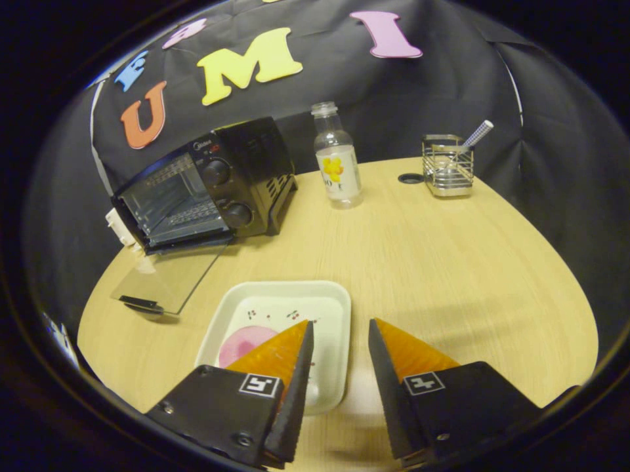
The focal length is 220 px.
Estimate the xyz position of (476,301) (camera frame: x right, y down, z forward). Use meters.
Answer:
(0.151, 0.070, 0.147)

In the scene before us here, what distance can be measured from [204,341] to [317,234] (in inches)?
8.67

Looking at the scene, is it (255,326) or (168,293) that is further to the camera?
(168,293)

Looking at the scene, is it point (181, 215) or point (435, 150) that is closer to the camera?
point (435, 150)

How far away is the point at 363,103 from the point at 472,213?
476 millimetres

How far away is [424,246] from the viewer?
22.9 cm

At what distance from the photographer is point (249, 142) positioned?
28.7cm

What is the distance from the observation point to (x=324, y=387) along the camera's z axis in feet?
0.414

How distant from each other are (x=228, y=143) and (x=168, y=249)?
292 millimetres

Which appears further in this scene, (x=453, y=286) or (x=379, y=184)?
(x=379, y=184)

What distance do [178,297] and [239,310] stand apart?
0.143 m

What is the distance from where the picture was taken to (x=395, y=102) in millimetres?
467

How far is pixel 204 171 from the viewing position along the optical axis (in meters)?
0.236

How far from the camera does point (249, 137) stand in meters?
0.289

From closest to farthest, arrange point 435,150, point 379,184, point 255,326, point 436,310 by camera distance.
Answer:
point 436,310
point 255,326
point 435,150
point 379,184

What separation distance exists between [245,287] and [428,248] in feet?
0.726

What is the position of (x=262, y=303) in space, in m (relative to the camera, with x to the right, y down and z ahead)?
(-0.060, 0.085, 0.220)

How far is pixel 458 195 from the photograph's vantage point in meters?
0.286

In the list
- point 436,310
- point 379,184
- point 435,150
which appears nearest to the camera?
point 436,310

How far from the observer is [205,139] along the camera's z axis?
213 mm

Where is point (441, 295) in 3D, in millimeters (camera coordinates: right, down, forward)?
(119, 65, 168)

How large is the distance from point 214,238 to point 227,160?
15.4cm

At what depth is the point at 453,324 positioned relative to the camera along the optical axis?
5.47 inches
